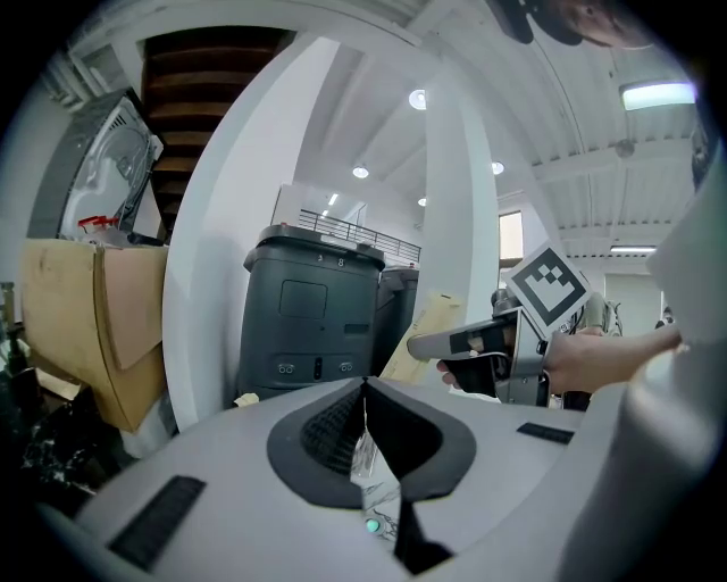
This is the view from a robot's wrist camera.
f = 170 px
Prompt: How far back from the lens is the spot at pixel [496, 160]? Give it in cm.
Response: The camera depth at the spot at pixel [496, 160] is 331.2 cm.

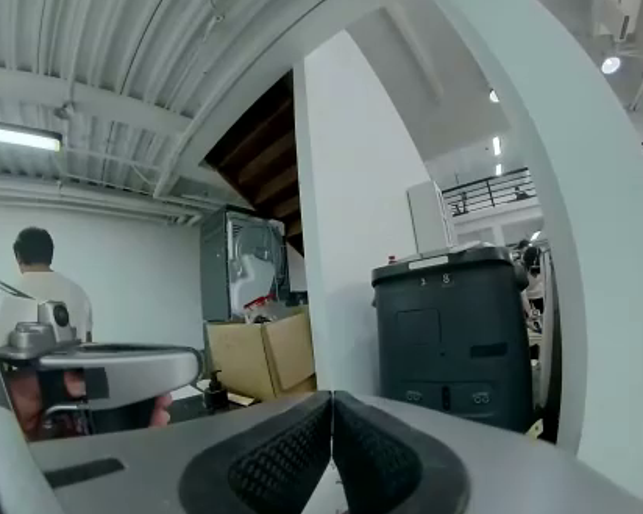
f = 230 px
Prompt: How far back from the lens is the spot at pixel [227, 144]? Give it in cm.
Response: The camera depth at the spot at pixel [227, 144] is 215.2 cm.

